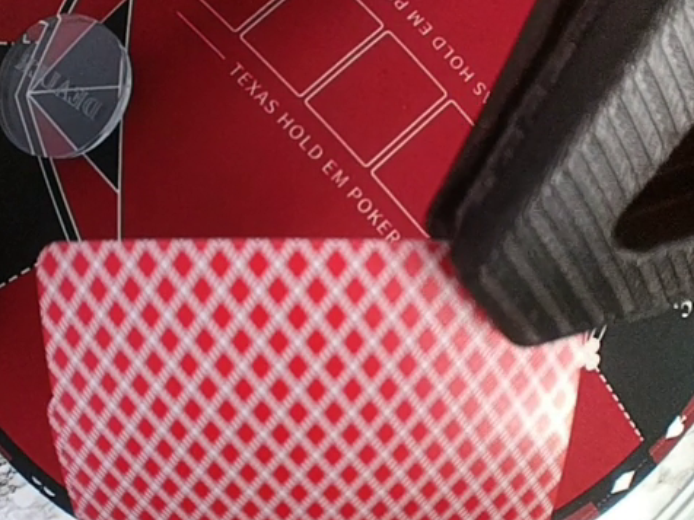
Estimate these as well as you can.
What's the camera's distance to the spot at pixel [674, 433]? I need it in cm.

22.4 cm

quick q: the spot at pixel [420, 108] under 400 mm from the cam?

yes

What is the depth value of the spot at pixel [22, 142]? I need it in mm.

164 mm

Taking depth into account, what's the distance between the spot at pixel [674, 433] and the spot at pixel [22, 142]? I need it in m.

0.351 m

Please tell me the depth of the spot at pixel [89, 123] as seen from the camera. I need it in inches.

6.6 in

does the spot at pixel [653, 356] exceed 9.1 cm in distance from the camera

yes

